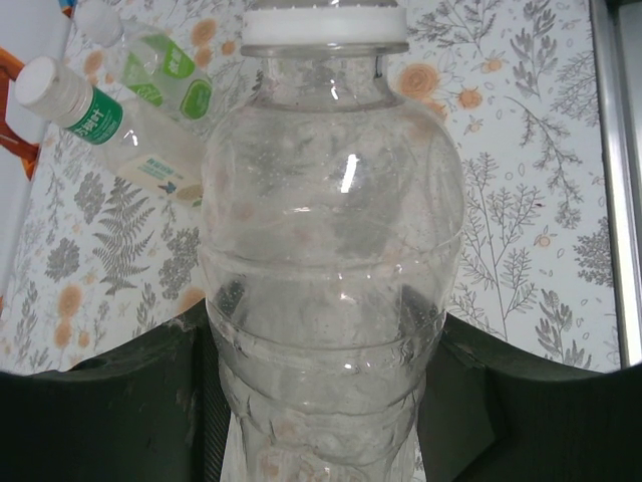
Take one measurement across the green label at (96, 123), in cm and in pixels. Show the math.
True span ≈ 3.7 cm
Edge pixels: (86, 140), (111, 99)
Apparent span = √((111 - 86)² + (140 - 99)²) = 48 px
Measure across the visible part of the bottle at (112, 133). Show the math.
True span ≈ 5.6 cm
Edge pixels: (99, 161), (128, 101)
Apparent span = √((128 - 99)² + (161 - 101)²) = 67 px
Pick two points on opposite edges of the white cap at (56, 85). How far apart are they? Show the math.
True span ≈ 3.8 cm
Edge pixels: (39, 114), (67, 68)
Apparent span = √((67 - 39)² + (114 - 68)²) = 54 px
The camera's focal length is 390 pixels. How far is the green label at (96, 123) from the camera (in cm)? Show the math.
Depth = focal length × true span / apparent span = 390 × 3.7 / 48 = 30.1 cm
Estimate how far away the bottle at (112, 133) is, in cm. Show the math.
Depth = focal length × true span / apparent span = 390 × 5.6 / 67 = 32.6 cm
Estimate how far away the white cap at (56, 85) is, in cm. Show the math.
Depth = focal length × true span / apparent span = 390 × 3.8 / 54 = 27.4 cm
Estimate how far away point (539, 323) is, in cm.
30.2
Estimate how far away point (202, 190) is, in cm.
39.7
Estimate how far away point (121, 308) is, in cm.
45.9
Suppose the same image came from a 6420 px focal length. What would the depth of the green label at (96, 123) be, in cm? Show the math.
Depth = focal length × true span / apparent span = 6420 × 3.7 / 48 = 494.9 cm
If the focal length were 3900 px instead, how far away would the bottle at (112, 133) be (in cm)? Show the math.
Depth = focal length × true span / apparent span = 3900 × 5.6 / 67 = 326.0 cm
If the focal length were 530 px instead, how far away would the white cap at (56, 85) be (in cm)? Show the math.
Depth = focal length × true span / apparent span = 530 × 3.8 / 54 = 37.3 cm
